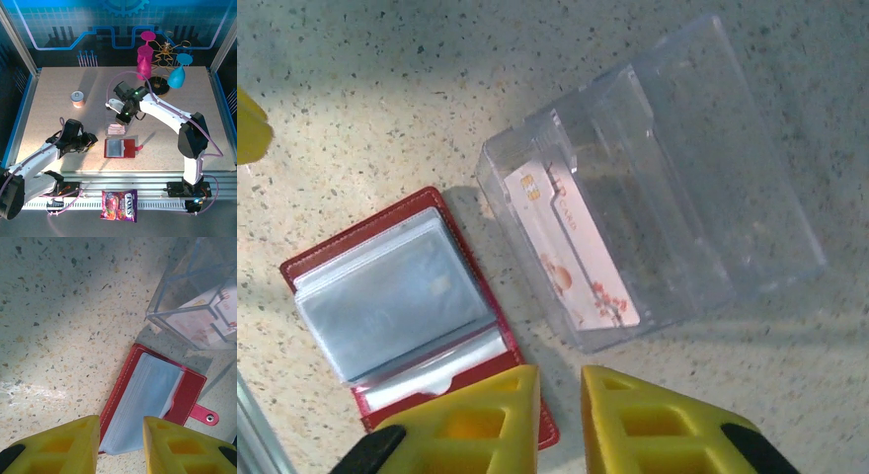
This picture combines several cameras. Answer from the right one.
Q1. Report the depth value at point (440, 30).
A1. 20.4 centimetres

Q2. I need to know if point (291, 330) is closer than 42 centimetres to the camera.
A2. yes

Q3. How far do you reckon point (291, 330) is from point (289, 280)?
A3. 3.3 centimetres

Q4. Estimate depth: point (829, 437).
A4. 21.1 centimetres

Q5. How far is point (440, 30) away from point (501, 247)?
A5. 12.0 centimetres

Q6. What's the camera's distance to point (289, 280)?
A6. 21.7 centimetres

